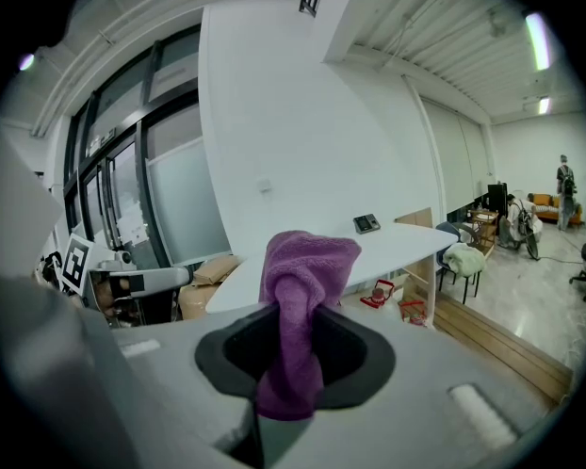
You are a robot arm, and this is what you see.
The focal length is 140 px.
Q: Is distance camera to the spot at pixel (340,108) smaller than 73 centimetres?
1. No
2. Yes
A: 1.
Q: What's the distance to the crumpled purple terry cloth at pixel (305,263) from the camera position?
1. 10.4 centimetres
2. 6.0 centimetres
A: 1.
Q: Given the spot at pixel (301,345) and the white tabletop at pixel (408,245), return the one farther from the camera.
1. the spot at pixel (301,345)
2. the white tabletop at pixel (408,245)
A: 2.
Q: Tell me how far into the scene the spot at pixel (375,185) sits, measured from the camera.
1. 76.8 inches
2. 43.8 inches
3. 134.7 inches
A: 2.
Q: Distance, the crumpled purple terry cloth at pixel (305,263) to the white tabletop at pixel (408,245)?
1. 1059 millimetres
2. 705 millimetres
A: 2.
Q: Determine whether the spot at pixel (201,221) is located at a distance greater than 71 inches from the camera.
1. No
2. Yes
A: 1.
